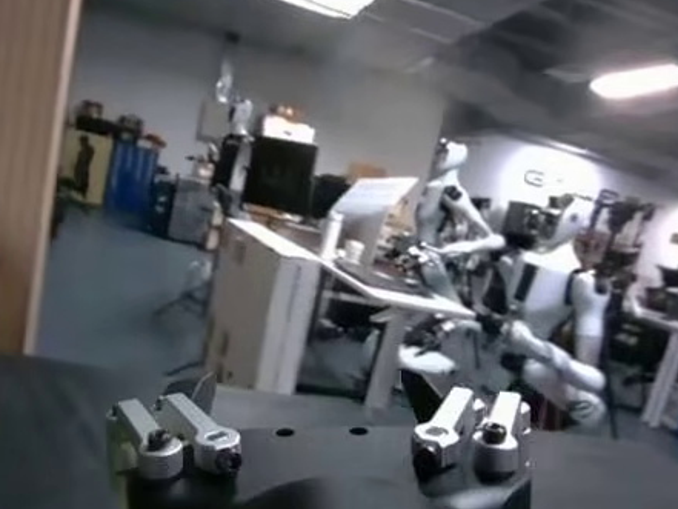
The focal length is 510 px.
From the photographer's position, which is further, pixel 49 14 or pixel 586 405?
pixel 586 405

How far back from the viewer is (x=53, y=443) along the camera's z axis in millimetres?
423

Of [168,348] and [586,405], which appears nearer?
[586,405]

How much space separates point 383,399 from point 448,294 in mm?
1494

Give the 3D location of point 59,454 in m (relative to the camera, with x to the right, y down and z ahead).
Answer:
(-0.243, 0.174, 0.412)

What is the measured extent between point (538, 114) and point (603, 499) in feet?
19.373

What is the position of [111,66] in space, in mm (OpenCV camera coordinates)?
(-2780, -2287, 5921)

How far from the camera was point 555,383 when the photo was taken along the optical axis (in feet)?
6.909

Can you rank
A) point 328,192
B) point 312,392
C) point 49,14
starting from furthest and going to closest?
point 328,192, point 312,392, point 49,14

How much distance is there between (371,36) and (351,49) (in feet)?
0.924

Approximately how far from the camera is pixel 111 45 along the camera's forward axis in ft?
19.301

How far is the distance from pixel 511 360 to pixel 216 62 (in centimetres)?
536.8

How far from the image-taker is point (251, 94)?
20.739 ft

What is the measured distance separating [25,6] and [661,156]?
19.957ft

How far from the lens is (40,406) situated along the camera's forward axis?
0.471 meters

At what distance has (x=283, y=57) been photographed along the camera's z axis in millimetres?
6223

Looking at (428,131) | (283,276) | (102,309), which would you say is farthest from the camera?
(428,131)

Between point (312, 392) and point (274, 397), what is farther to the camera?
point (312, 392)

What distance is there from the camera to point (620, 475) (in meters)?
0.699

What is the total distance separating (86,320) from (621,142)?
5522 millimetres

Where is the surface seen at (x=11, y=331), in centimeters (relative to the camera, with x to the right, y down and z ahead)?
(-70.0, 16.4, 100.9)

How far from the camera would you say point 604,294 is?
1.972m

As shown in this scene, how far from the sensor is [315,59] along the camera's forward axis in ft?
20.334
